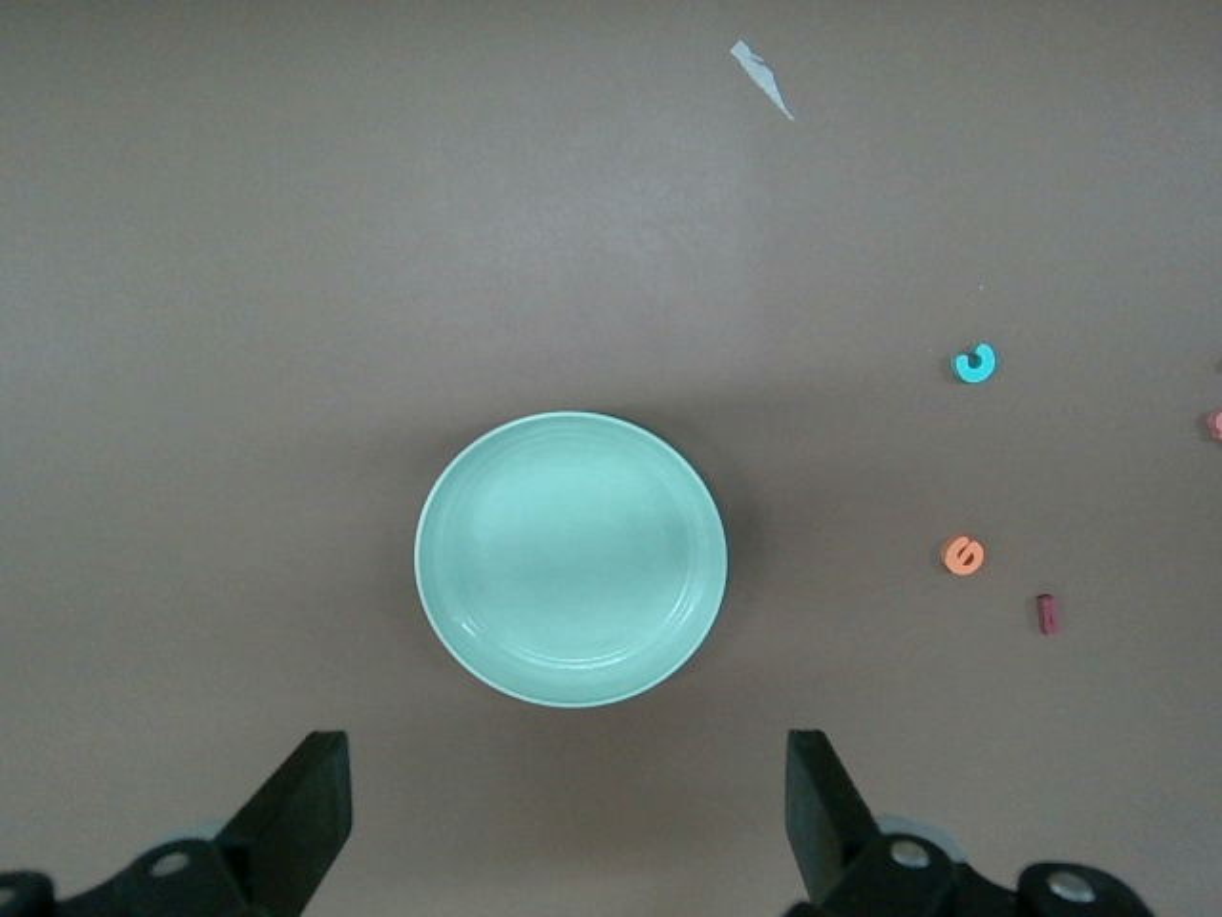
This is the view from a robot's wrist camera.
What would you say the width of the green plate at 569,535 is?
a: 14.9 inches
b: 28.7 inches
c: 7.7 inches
c
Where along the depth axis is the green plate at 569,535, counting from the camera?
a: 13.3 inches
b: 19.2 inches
b
